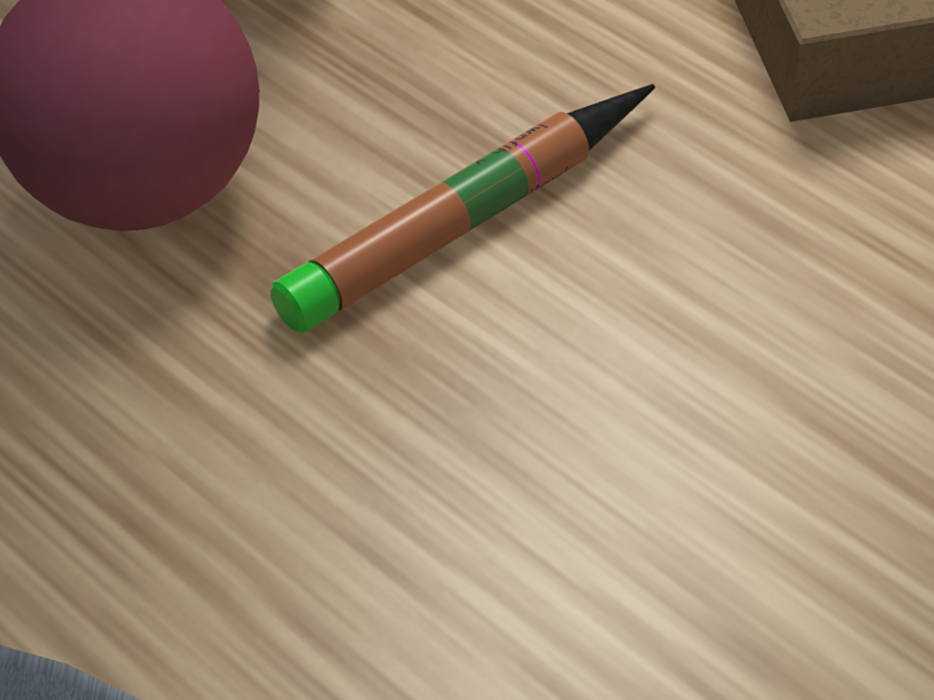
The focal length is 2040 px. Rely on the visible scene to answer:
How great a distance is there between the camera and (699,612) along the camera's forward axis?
374 millimetres

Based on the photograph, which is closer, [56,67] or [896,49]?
[56,67]

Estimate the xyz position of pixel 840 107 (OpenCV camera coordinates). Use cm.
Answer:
(8.3, -5.4, 45.5)

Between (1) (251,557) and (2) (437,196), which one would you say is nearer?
(1) (251,557)

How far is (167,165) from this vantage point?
407mm

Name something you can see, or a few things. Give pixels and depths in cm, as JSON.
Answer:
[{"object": "ball", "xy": [125, 106], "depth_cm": 39.9}]

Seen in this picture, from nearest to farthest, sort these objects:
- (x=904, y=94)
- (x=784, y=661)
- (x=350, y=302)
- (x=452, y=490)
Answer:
(x=784, y=661), (x=452, y=490), (x=350, y=302), (x=904, y=94)

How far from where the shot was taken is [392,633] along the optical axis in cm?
37.2

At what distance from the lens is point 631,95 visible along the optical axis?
45.1 cm

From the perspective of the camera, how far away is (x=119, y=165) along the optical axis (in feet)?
1.324

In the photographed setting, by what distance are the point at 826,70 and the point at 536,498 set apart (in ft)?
0.404

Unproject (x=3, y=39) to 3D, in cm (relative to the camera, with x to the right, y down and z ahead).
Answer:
(-9.3, -6.2, 41.0)

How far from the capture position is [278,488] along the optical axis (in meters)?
0.394

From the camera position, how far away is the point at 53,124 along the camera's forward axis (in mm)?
401

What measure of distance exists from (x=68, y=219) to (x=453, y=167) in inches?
3.34

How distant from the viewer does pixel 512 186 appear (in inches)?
17.05

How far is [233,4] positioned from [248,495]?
146 millimetres

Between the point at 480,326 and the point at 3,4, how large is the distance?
0.509 ft
